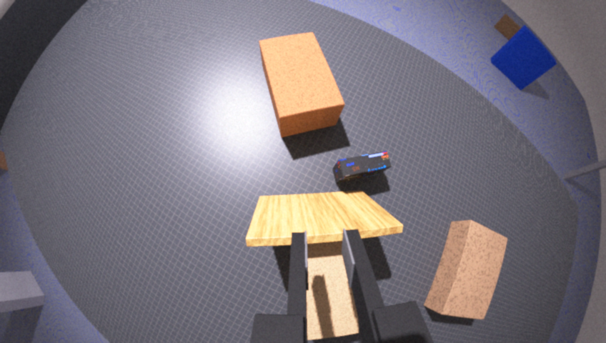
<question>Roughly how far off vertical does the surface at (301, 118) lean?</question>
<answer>About 0 degrees</answer>
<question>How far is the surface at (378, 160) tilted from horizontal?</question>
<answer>About 0 degrees</answer>
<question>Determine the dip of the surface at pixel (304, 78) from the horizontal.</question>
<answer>About 0 degrees</answer>
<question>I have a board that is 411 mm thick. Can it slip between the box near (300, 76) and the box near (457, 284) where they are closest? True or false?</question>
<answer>False</answer>
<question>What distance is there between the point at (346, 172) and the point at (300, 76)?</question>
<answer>About 118 mm</answer>
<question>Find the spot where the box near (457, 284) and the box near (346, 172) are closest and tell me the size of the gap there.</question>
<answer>About 132 mm</answer>
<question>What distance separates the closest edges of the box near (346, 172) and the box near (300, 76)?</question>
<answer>About 54 mm</answer>
